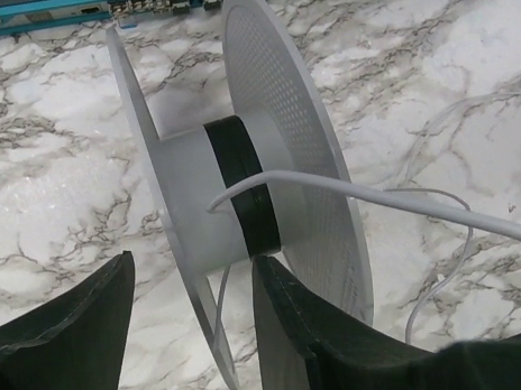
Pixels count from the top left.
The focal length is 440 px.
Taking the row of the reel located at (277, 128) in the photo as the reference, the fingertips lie below it.
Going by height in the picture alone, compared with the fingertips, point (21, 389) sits lower.
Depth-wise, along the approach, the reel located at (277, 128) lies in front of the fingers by 8 centimetres.
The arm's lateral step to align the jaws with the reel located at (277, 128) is 4 centimetres right.
